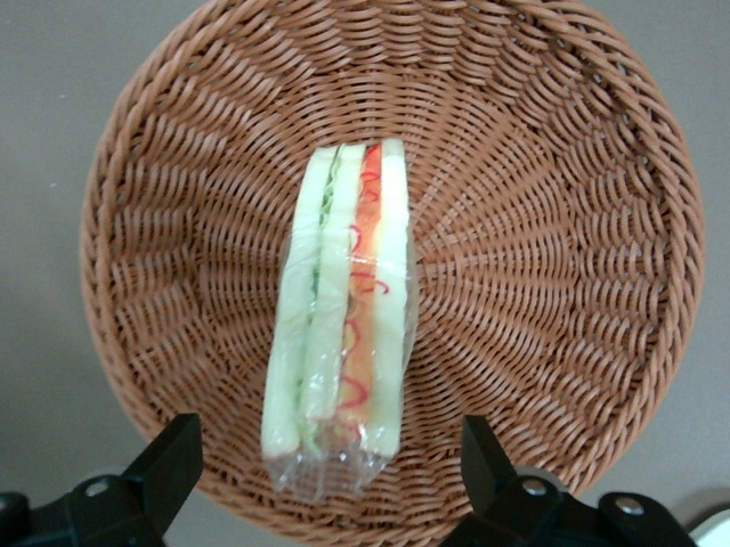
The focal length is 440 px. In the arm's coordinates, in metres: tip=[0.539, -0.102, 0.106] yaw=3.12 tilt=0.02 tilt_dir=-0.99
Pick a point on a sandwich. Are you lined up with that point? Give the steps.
Sandwich: at (339, 313)
Going straight down, the gripper lands at: (335, 420)
Gap right in the image ≈ 0.002 m
Gap up in the image ≈ 0.040 m
Image right, in the arm's axes = (cos(yaw), sin(yaw)) = (cos(3.12), sin(3.12)) = (-1.000, 0.022)
Image up, in the arm's axes = (-sin(yaw), cos(yaw)) = (-0.022, -1.000)
Move = gap right × image right + gap up × image up = 0.002 × (-1.000, 0.022) + 0.040 × (-0.022, -1.000) = (-0.003, -0.040) m
New position = tip + move = (0.539, -0.102) + (-0.003, -0.040) = (0.536, -0.142) m
Distance to move = √((-0.003)² + (-0.040)²) = 0.040 m
Lined up (within 0.02 m)? 0.040 ≥ 0.02, so no
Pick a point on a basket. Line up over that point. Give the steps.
Basket: at (548, 228)
Going straight down, the gripper lands at: (335, 420)
Gap right in the image ≈ 0.113 m
Gap up in the image ≈ 0.067 m
Image right, in the arm's axes = (cos(yaw), sin(yaw)) = (cos(3.12), sin(3.12)) = (-1.000, 0.022)
Image up, in the arm's axes = (-sin(yaw), cos(yaw)) = (-0.022, -1.000)
Move = gap right × image right + gap up × image up = 0.113 × (-1.000, 0.022) + 0.067 × (-0.022, -1.000) = (-0.114, -0.065) m
New position = tip + move = (0.539, -0.102) + (-0.114, -0.065) = (0.425, -0.167) m
Distance to move = √((-0.114)² + (-0.065)²) = 0.131 m
Lined up to begin with (within 0.02 m)? 0.131 ≥ 0.02, so no
